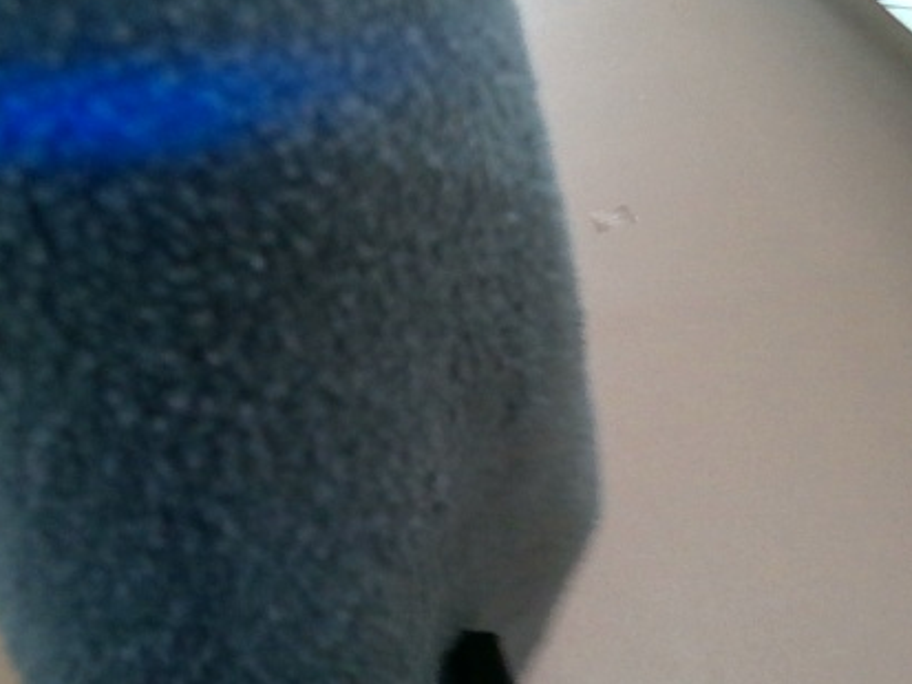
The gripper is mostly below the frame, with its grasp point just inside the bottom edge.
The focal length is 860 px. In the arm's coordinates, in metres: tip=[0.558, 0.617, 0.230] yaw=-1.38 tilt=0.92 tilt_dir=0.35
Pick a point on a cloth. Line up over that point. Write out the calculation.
Cloth: pixel (153, 111)
Where the gripper would land: (287, 667)
Gap right in the image ≈ 0.017 m, after correcting for the viewing angle (in raw pixels, the point is left of the landing spot)
Gap up in the image ≈ 0.000 m
Image right, in the arm's axes = (cos(yaw), sin(yaw)) = (cos(-1.38), sin(-1.38)) = (0.190, -0.982)
Image up, in the arm's axes = (-sin(yaw), cos(yaw)) = (0.982, 0.190)
Move = gap right × image right + gap up × image up = 0.017 × (0.190, -0.982) + 0.000 × (0.982, 0.190) = (0.003, -0.017) m
New position = tip + move = (0.558, 0.617) + (0.003, -0.017) = (0.561, 0.600) m
Length of the move = √(0.003² + (-0.017)²) = 0.017 m
Lined up before the move (within 0.02 m)? 0.017 < 0.02, so yes
